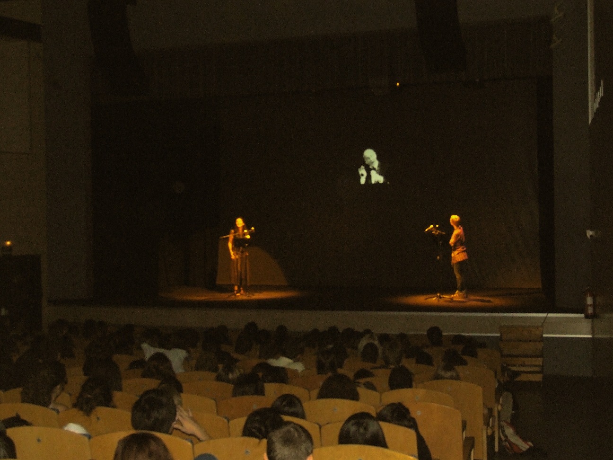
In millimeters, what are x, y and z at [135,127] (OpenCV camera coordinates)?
(-3008, -1810, 13328)

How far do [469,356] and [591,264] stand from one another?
3962 millimetres

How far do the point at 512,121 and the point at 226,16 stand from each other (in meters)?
5.34

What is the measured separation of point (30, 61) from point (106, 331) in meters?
5.81

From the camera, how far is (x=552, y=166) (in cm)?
1152

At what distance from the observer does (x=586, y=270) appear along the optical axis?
1020cm

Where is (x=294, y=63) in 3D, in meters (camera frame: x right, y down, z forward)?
(-0.17, -2.51, 11.39)

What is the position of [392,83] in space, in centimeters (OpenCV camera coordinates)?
(123, -210, 1088)

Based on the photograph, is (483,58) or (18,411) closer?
(18,411)

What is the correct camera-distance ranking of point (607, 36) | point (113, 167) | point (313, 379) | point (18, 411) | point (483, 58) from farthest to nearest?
point (113, 167) → point (483, 58) → point (607, 36) → point (313, 379) → point (18, 411)

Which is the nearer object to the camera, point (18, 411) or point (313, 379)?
point (18, 411)

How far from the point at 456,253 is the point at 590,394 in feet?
11.2

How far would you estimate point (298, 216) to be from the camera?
48.6 ft

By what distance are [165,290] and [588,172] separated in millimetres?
7865

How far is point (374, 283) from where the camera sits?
1436 centimetres

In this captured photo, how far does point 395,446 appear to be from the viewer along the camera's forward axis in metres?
3.31

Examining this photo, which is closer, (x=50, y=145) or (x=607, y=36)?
(x=607, y=36)

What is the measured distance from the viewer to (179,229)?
1440 centimetres

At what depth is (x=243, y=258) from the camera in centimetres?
1316

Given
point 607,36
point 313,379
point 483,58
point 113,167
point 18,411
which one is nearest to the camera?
point 18,411

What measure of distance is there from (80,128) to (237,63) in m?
3.03

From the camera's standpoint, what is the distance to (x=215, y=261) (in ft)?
49.5

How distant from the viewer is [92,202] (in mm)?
12875
